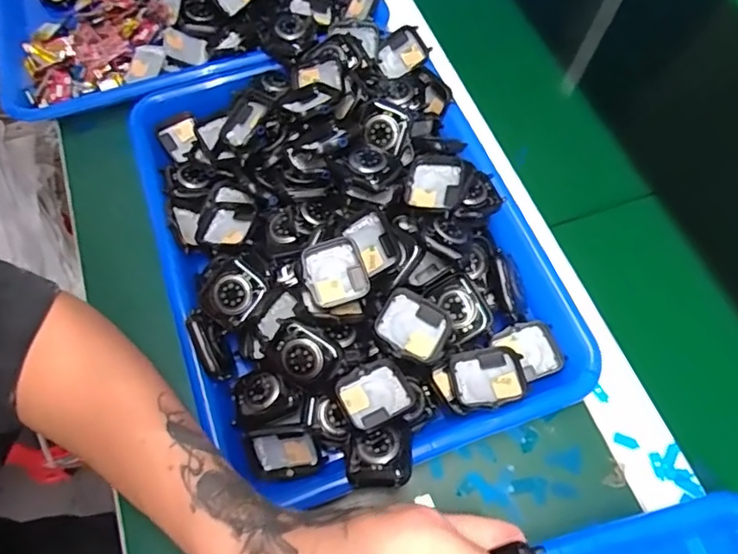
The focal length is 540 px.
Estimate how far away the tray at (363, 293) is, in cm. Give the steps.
Opposite edges: (259, 63), (409, 478)
Real size ≈ 30.5 cm
Apparent size = √((409 - 259)² + (478 - 63)²) = 441 px
Distance = focal length × real size / apparent size = 540 × 30.5 / 441 = 37.3 cm
